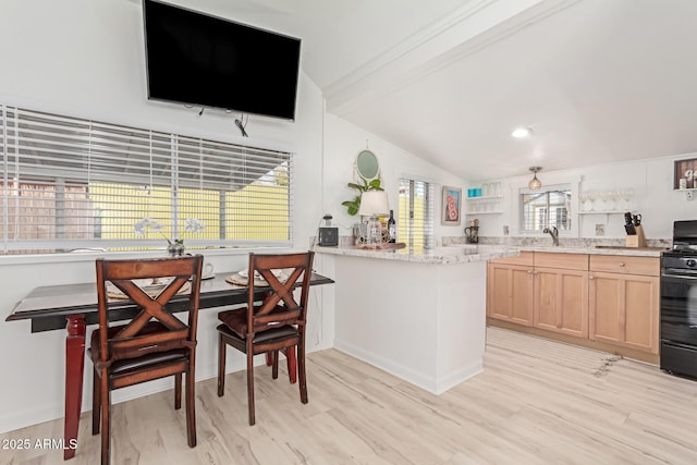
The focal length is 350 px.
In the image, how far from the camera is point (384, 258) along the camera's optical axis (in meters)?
2.73

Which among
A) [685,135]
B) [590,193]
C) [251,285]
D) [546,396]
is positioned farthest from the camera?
[590,193]

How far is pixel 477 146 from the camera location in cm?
366

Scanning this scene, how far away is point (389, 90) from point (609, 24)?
1463mm

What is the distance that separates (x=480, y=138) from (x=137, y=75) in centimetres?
297

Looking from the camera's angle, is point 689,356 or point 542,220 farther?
point 542,220

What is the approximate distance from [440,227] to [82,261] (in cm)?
369

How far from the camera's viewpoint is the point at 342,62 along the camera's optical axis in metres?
2.97

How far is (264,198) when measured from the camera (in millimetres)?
3092

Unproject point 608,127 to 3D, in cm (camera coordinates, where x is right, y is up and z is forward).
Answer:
(216, 87, 292)

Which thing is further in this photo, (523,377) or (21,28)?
(523,377)

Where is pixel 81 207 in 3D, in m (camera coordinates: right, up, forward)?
(-1.75, 0.16, 2.30)

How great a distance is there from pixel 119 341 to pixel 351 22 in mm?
2547

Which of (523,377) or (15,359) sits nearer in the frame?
(15,359)

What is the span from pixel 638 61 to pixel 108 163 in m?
3.48

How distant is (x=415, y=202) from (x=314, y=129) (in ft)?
5.26

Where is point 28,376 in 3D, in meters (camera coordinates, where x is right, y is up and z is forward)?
(-1.93, -0.87, 2.12)

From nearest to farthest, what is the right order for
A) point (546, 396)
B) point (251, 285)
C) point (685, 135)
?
point (251, 285) → point (546, 396) → point (685, 135)

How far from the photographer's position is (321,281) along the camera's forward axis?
2.44 meters

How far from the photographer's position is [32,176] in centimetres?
214

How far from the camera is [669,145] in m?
3.04

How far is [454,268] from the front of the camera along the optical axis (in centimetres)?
255

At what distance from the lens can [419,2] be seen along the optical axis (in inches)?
87.8
